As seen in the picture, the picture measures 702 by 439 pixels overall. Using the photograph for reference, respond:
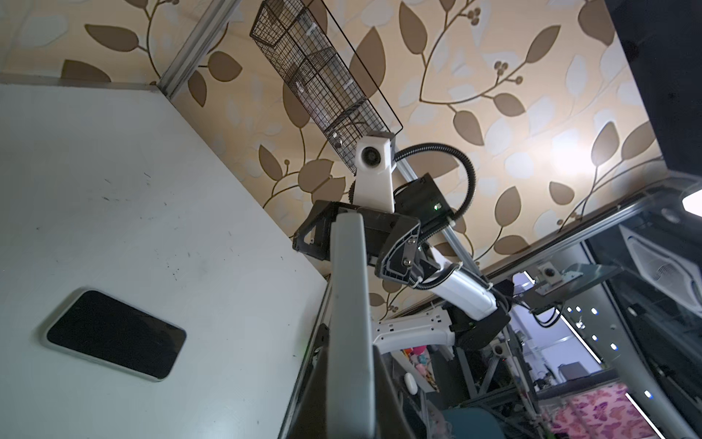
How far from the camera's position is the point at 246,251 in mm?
604

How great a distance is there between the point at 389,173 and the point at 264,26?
0.538 metres

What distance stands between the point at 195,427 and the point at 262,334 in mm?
178

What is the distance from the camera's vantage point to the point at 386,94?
0.644 meters

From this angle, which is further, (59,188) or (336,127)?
(336,127)

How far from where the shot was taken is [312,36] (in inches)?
22.81

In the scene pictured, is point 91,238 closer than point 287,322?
Yes

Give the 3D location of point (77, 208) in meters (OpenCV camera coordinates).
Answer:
(-0.424, -0.016, 0.378)

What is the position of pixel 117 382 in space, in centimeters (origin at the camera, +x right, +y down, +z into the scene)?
(-30.3, 19.9, 31.7)

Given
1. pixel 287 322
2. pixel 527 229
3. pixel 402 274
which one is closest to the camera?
pixel 402 274

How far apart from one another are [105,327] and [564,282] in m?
0.981

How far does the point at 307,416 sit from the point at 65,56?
73.5cm

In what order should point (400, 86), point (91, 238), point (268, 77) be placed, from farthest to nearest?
1. point (268, 77)
2. point (400, 86)
3. point (91, 238)

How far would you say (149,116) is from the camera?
581 mm

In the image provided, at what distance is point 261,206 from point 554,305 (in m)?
0.878

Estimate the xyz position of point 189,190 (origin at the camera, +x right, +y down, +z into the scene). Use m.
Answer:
(-0.371, -0.062, 0.563)

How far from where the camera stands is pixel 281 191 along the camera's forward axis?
791 mm

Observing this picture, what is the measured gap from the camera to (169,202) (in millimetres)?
509

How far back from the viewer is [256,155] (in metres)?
0.760

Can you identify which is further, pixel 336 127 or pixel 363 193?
pixel 336 127

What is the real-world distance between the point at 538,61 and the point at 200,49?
85.1cm

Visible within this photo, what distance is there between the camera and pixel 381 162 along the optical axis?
0.916 feet

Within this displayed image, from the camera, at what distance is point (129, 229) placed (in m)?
0.422
